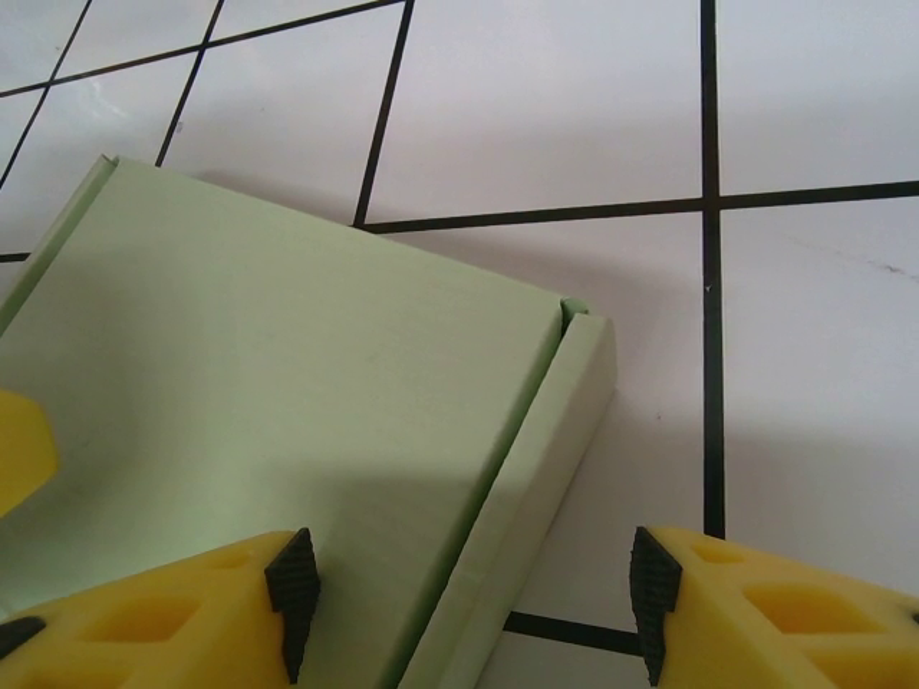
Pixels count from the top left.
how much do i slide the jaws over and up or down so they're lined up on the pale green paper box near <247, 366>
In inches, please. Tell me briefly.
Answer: Correction is 1.8 inches left and 0.7 inches up.
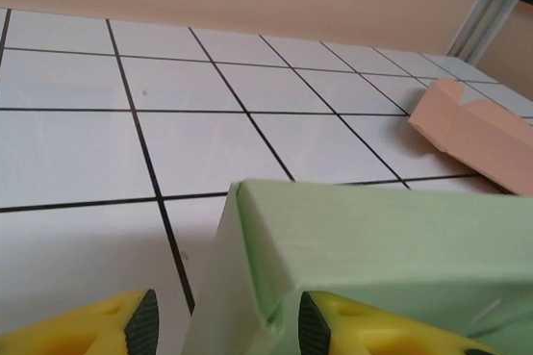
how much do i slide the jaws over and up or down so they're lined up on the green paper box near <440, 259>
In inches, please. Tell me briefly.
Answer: Correction is 2.1 inches right and 0.4 inches up.
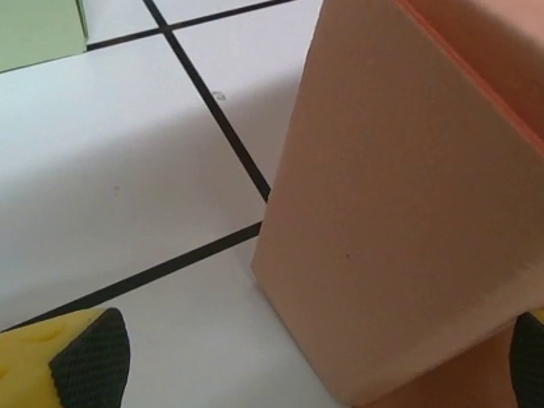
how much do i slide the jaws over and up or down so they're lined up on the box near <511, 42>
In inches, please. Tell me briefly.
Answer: Correction is 0.7 inches right and 2.3 inches up.
